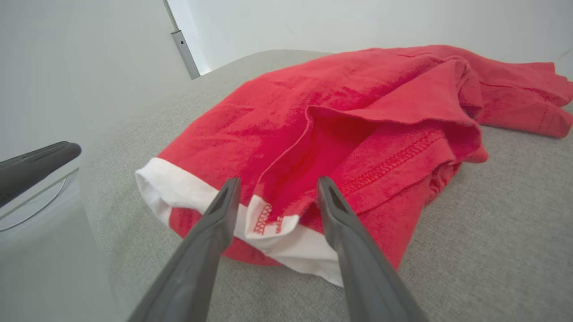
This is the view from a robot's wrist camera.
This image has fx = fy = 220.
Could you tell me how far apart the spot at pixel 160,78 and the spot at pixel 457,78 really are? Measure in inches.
I'd say 41.3 in.
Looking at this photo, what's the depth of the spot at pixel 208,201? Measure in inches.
The depth is 4.4 in.
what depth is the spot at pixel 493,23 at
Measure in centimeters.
I'd say 34.2 cm.
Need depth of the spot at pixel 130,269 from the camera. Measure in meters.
Estimated at 0.183 m.
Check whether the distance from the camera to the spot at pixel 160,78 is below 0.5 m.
No
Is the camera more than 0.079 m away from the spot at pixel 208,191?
Yes
